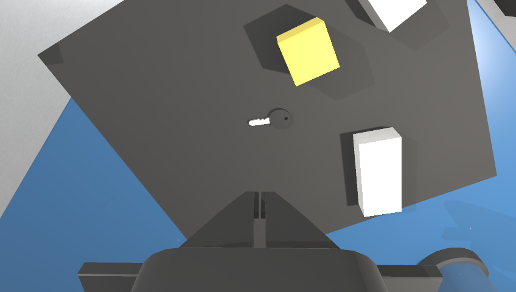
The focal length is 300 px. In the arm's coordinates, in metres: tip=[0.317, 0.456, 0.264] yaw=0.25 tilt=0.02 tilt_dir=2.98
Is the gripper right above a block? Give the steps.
Block: at (308, 51)
Spot straight below the gripper: (263, 90)
Error right in the image ≈ 0.039 m
Error up in the image ≈ 0.048 m
Image right, in the arm's axes = (cos(yaw), sin(yaw)) = (cos(0.25), sin(0.25)) = (0.969, 0.247)
Image up, in the arm's axes = (-sin(yaw), cos(yaw)) = (-0.247, 0.969)
Move = error right × image right + error up × image up = 0.039 × (0.969, 0.247) + 0.048 × (-0.247, 0.969) = (0.026, 0.056) m
New position = tip + move = (0.317, 0.456) + (0.026, 0.056) = (0.343, 0.512) m
Length of the move = √(0.026² + 0.056²) = 0.062 m
Lined up (within 0.02 m)? 0.062 ≥ 0.02, so no
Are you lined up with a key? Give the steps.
Key: at (274, 119)
Spot straight below the gripper: (263, 90)
Error right in the image ≈ 0.012 m
Error up in the image ≈ -0.032 m
Image right, in the arm's axes = (cos(yaw), sin(yaw)) = (cos(0.25), sin(0.25)) = (0.969, 0.247)
Image up, in the arm's axes = (-sin(yaw), cos(yaw)) = (-0.247, 0.969)
Move = error right × image right + error up × image up = 0.012 × (0.969, 0.247) + (-0.032) × (-0.247, 0.969) = (0.020, -0.028) m
New position = tip + move = (0.317, 0.456) + (0.020, -0.028) = (0.337, 0.428) m
Length of the move = √(0.020² + (-0.028)²) = 0.034 m
Lined up (within 0.02 m)? 0.034 ≥ 0.02, so no
